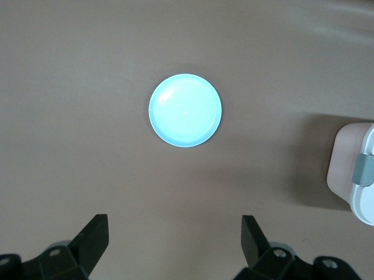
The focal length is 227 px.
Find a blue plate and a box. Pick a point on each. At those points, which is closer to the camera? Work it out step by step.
Blue plate: at (184, 109), depth ≈ 59.0 cm
Box: at (351, 169), depth ≈ 50.6 cm
Comparison: 50.6 < 59.0
Answer: box
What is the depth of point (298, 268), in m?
0.10
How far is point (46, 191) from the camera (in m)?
0.63
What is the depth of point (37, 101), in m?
0.59
